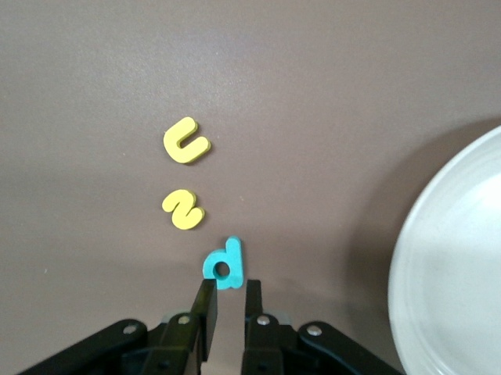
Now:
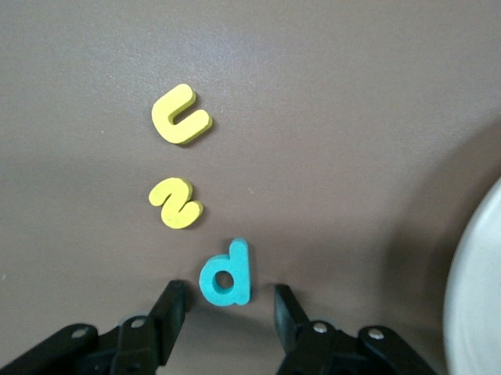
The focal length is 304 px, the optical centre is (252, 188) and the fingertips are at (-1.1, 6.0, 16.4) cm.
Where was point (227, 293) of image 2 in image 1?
[224, 279]
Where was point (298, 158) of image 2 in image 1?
[278, 172]
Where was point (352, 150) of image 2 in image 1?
[321, 165]
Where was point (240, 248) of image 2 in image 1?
[234, 243]
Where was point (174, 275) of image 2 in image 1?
[183, 266]
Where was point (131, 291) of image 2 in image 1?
[149, 280]
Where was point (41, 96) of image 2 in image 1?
[75, 126]
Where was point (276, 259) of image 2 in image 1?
[262, 252]
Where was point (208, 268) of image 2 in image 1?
[209, 260]
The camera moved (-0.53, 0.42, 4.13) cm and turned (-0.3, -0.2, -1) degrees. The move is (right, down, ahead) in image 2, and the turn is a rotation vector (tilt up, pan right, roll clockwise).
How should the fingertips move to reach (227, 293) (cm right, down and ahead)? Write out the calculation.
Same point in image 1: (224, 279)
Lens distortion: small
With the camera's turn undone = (224, 279) rotated by (0.3, 0.2, 1) degrees = (224, 277)
Disparity in y = 277 − 293 = -16 px
Pixels from centre = 277 − 188 = 89 px
Depth = (focal length × move down − pixels from centre × move ahead) / disparity = (304 × 0.42 − 89 × 4.13) / (-16) = (127.68 − 367.57) / (-16) = -239.89 / (-16) = 15.0 cm
Right of the camera = (x − centre x) × depth / focal length = (227 − 252) × 15.0 / 304 = -1.2 cm
Down from the camera = (y − centre y) × depth / focal length = (293 − 188) × 15.0 / 304 = 5.2 cm
Offset = (right, down, depth) − fingertips = (-1.2, 5.2, 15.0) − (-1.1, 6.0, 16.4) = (-0.1, -0.8, -1.4) cm
Would closing now pinch that exact spot? yes
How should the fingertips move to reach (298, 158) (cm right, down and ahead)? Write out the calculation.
Same point in image 1: (278, 172)
Lens distortion: small
With the camera's turn undone = (278, 172) rotated by (0.3, 0.2, 1) degrees = (279, 171)
Disparity in x = 279 − 298 = -19 px
Pixels from centre = 279 − 252 = 27 px
Depth = (focal length × move right − pixels from centre × move ahead) / disparity = (304 × (-0.53) − 27 × 4.13) / (-19) = (-161.12 − 111.51) / (-19) = -272.63 / (-19) = 14.3 cm
Right of the camera = (x − centre x) × depth / focal length = (298 − 252) × 14.3 / 304 = 2.2 cm
Down from the camera = (y − centre y) × depth / focal length = (158 − 188) × 14.3 / 304 = -1.4 cm
Offset = (right, down, depth) − fingertips = (2.2, -1.4, 14.3) − (-1.1, 6.0, 16.4) = (3.3, -7.4, -2.1) cm
Would closing now pinch that exact spot? no
